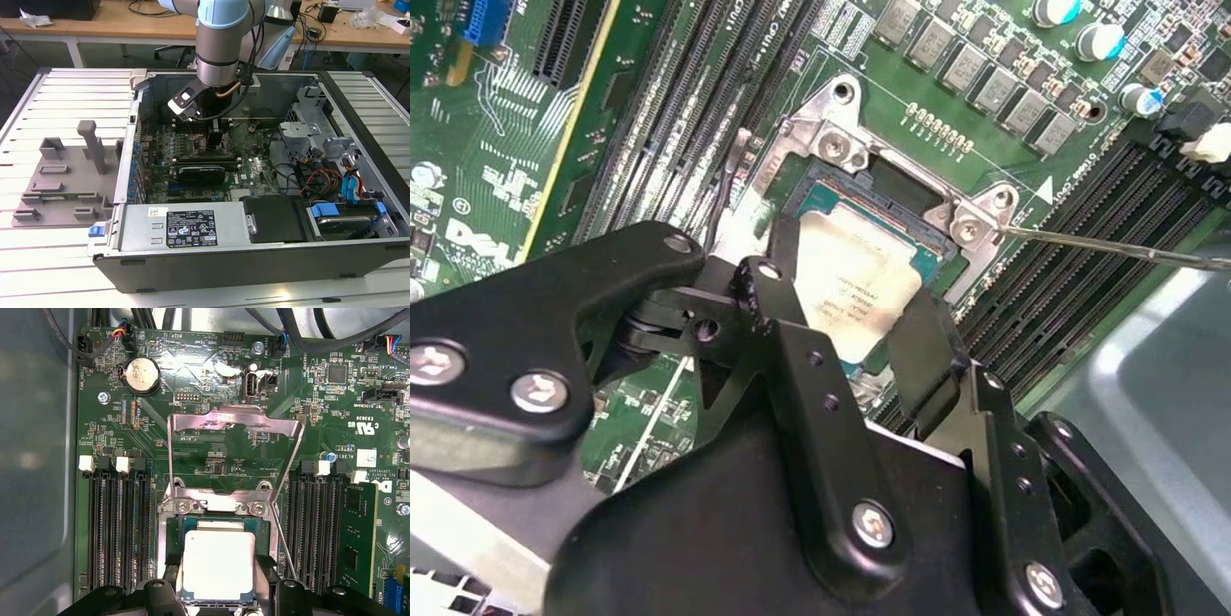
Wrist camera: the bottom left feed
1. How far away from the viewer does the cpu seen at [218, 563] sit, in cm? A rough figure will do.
16 centimeters.
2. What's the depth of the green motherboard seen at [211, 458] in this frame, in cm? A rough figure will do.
17 centimeters.
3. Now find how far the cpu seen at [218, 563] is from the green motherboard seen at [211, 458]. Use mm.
65 millimeters.
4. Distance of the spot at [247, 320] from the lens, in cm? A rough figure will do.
18 centimeters.
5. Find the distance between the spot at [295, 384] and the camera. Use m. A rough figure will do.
0.17 meters.
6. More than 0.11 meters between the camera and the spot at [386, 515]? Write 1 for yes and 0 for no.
1
